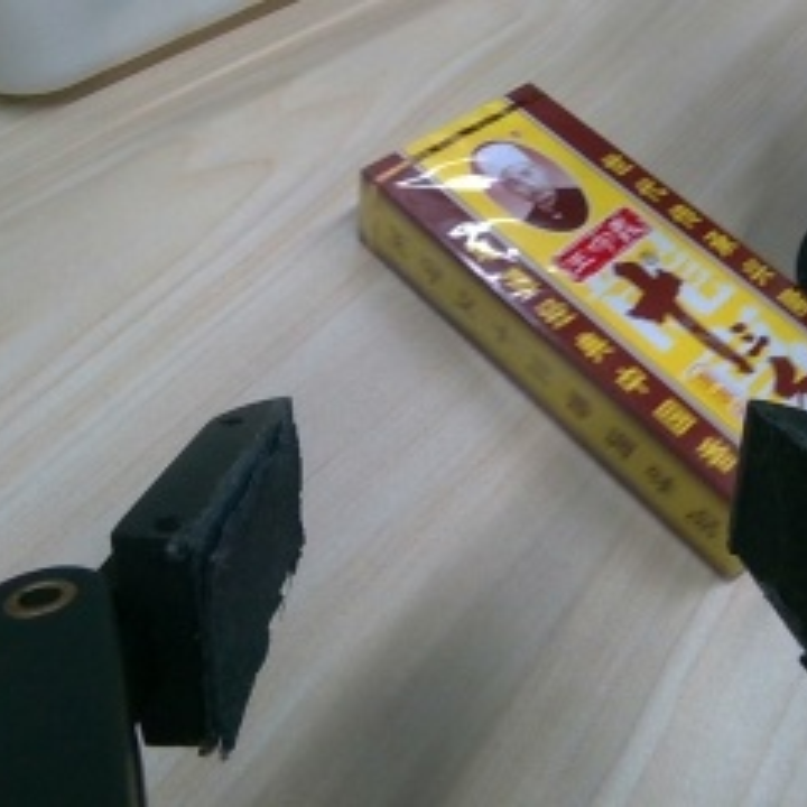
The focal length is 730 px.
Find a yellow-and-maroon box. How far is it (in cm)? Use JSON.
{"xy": [613, 297], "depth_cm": 15.9}
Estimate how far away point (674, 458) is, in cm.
14.5
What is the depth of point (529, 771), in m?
0.129
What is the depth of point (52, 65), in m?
0.182
